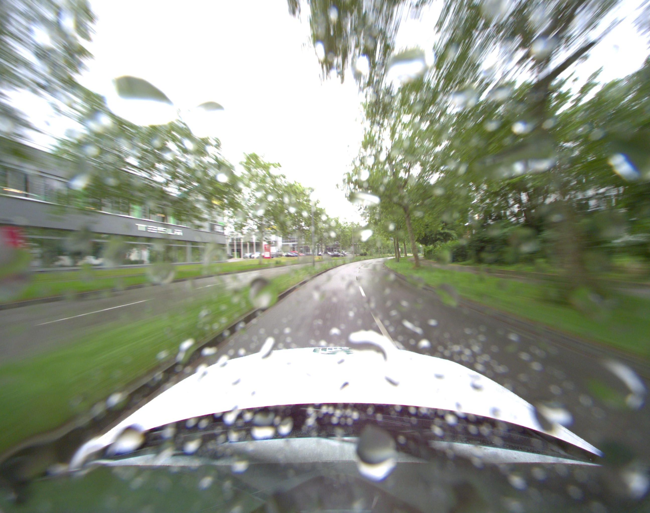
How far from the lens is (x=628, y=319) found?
183 inches

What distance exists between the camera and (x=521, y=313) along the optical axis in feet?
18.1

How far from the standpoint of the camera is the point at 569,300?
232 inches

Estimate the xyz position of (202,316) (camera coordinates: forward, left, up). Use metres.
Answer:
(4.85, 2.54, -1.21)

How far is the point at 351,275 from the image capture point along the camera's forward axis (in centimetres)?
1850

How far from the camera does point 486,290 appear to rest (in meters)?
8.15

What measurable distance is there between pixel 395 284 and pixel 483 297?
566cm

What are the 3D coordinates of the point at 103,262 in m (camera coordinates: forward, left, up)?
(79.42, 73.85, -2.25)

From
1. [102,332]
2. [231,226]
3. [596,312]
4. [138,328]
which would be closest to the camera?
[138,328]

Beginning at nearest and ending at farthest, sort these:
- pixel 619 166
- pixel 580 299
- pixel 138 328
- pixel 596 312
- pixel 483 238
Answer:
pixel 138 328 → pixel 596 312 → pixel 580 299 → pixel 619 166 → pixel 483 238

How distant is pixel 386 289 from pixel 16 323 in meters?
11.3

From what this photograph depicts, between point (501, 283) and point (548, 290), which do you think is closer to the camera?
point (548, 290)

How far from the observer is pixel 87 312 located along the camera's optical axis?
7.04 meters

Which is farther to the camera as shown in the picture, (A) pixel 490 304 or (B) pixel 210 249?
(B) pixel 210 249

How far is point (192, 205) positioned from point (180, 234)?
13.8 metres

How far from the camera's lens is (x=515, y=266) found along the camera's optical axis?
1772cm

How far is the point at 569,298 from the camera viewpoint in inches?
235

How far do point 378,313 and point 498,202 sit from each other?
86.9 ft

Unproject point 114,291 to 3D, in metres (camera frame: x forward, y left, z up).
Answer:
(10.88, 9.60, -1.59)

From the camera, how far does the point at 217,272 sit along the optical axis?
19646mm

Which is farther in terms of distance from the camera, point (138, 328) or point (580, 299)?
point (580, 299)

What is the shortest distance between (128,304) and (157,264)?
2260 centimetres

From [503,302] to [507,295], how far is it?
1030 millimetres
